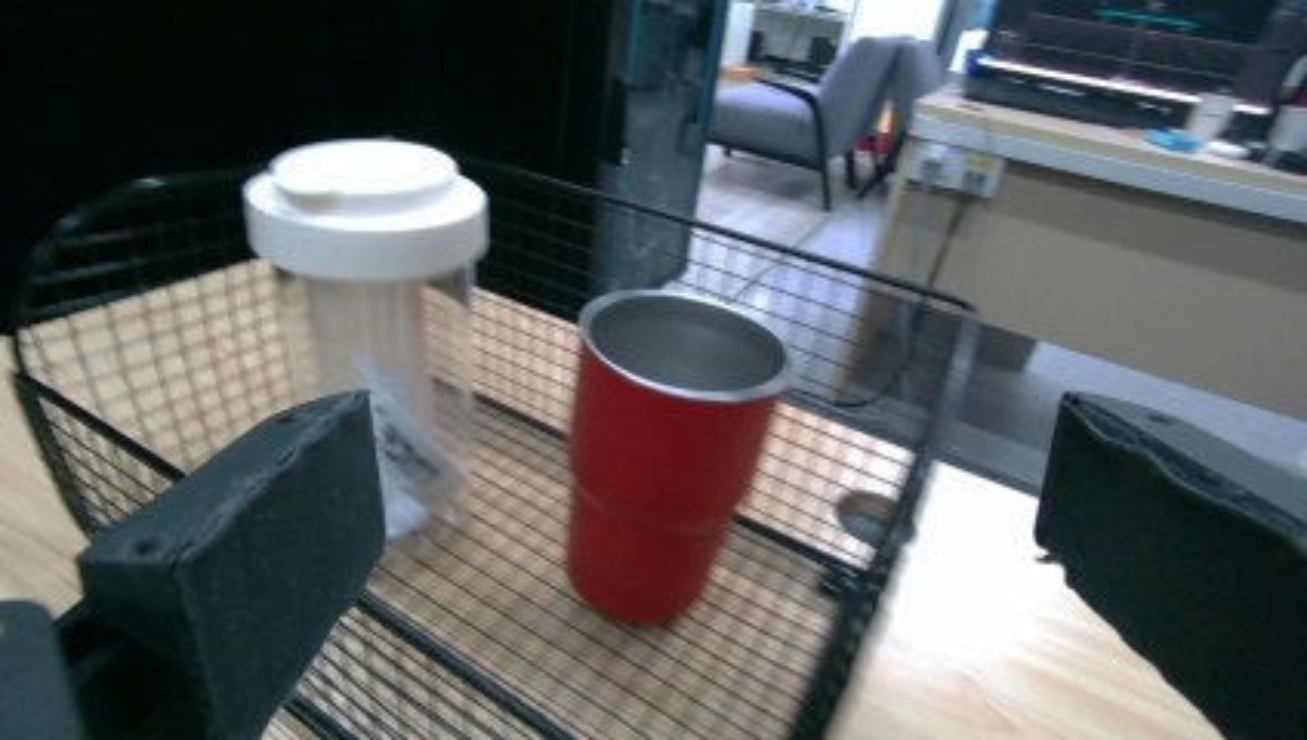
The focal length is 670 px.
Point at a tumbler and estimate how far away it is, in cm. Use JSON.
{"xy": [667, 451], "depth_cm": 24.0}
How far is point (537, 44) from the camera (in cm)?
131.6
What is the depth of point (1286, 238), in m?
1.200
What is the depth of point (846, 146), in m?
3.384
